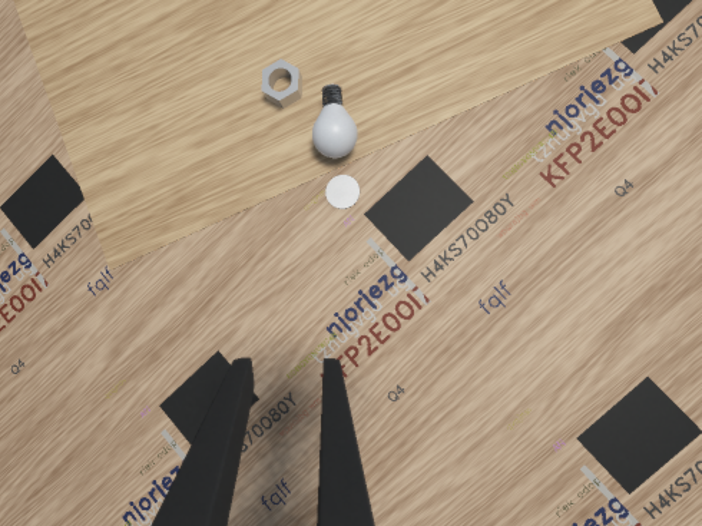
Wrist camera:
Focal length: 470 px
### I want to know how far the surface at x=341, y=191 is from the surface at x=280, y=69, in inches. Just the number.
4

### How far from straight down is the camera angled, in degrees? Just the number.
8

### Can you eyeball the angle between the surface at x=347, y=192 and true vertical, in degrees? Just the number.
90

